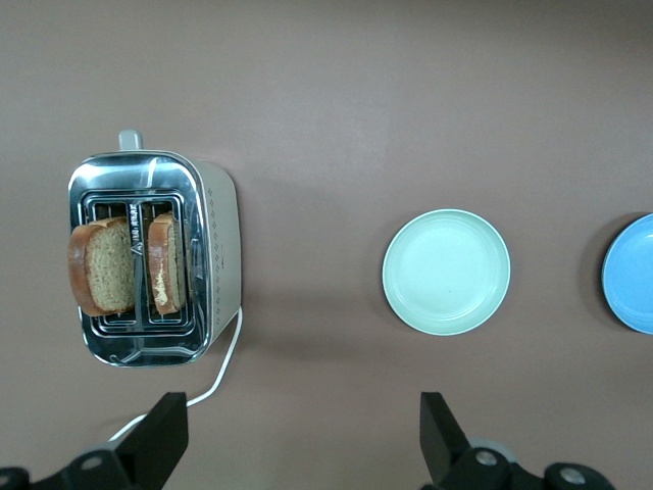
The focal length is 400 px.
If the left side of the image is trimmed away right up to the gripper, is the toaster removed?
Yes

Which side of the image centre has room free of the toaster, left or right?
Right

